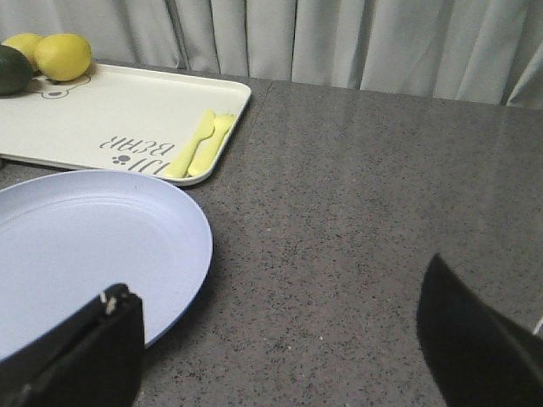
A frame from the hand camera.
> What depth would a depth sensor at the camera report for the spot at (96, 157)? Tell me briefly.
48.8 cm, roughly.
> Is it the spot at (297, 299) or the spot at (110, 89) that's closer to the camera? Answer in a sentence.
Pretty sure it's the spot at (297, 299).
> Work out how far the spot at (184, 265) is from the camera's viewpoint. Tell me briefly.
Roughly 35.9 cm.
> What distance separates the spot at (502, 14) from the spot at (184, 265)? Answer in a sentence.
The distance is about 55.2 cm.
